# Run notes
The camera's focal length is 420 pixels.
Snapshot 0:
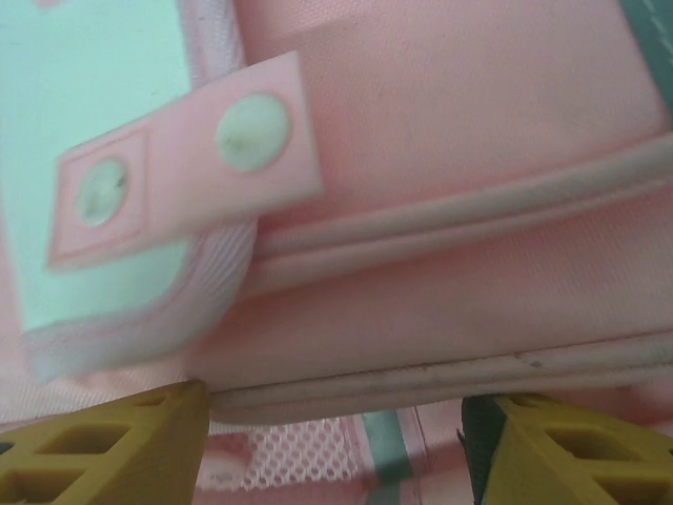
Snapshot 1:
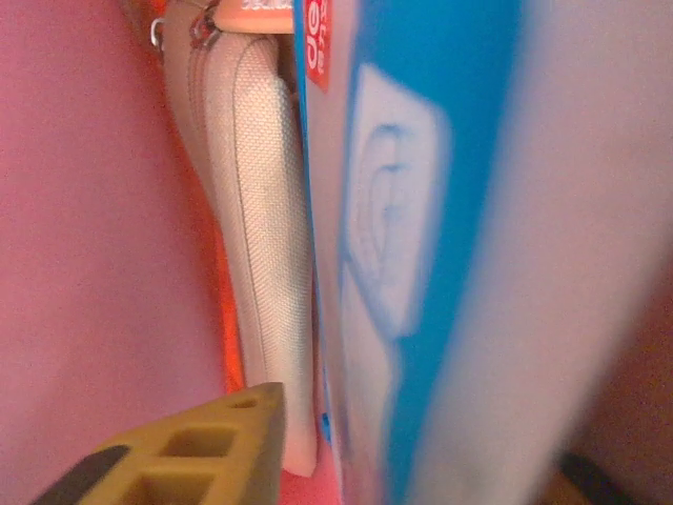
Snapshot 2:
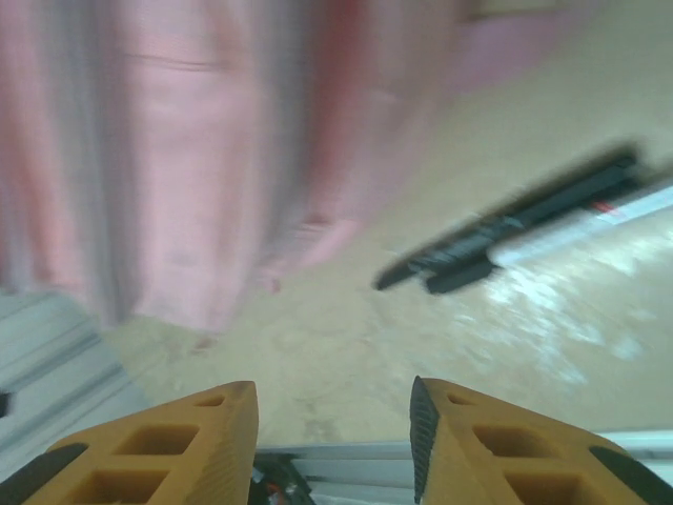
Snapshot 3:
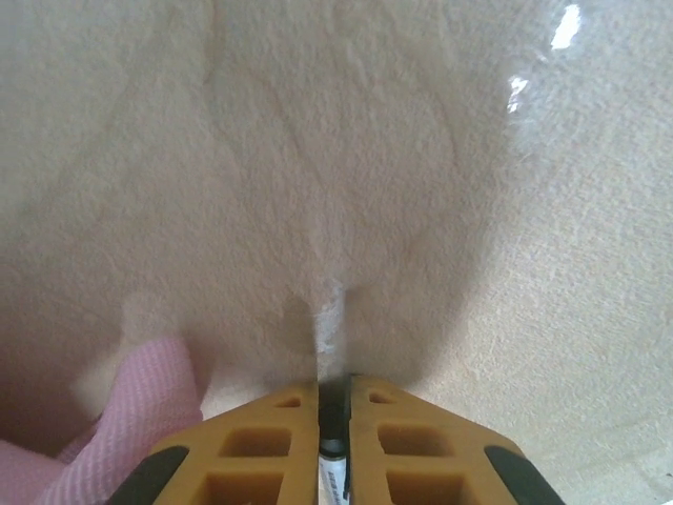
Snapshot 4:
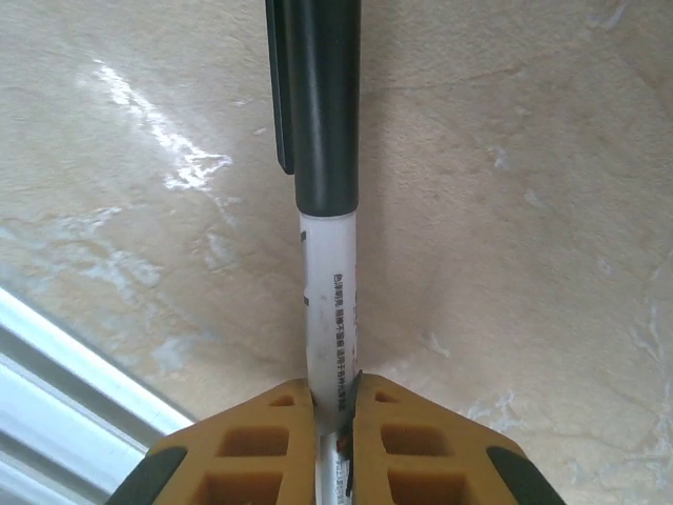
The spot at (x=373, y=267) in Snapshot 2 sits 24 cm from the camera.
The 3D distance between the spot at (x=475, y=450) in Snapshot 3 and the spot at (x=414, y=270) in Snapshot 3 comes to 3 cm.
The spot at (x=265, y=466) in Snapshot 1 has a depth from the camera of 7 cm.
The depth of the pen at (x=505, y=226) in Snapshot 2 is 18 cm.
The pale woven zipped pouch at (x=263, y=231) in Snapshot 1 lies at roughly 14 cm from the camera.
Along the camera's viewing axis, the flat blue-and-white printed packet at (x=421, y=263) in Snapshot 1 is 7 cm out.
